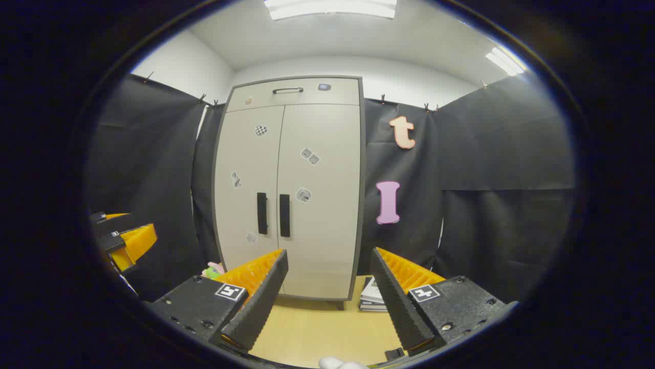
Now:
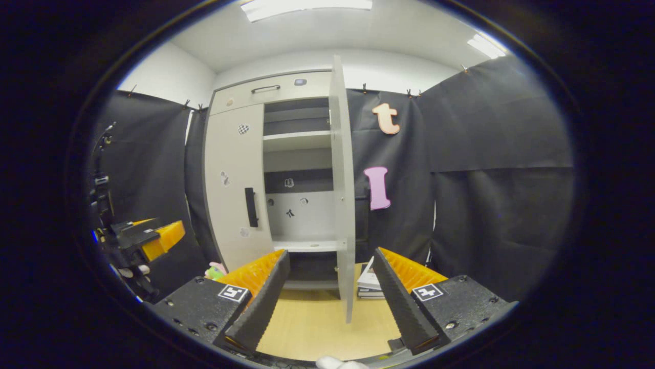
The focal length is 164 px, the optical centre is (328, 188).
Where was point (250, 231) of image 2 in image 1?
[257, 238]
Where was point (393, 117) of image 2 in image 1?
[409, 131]
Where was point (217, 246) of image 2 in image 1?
[219, 247]
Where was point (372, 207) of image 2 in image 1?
[381, 221]
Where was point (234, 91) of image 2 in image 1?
[254, 89]
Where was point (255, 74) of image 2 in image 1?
[274, 76]
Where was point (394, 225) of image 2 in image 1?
[400, 241]
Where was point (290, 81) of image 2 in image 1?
[314, 85]
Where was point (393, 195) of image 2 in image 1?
[403, 211]
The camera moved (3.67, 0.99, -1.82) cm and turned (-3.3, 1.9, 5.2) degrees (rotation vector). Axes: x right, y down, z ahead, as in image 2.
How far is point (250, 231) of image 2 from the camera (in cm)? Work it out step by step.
Same point in image 1: (257, 238)
Lens distortion: too large to triangulate
Estimated depth ≈ 52.2 cm
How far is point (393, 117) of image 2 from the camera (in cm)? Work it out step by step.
Same point in image 1: (409, 131)
Lens distortion: too large to triangulate
Estimated depth ≈ 106.2 cm
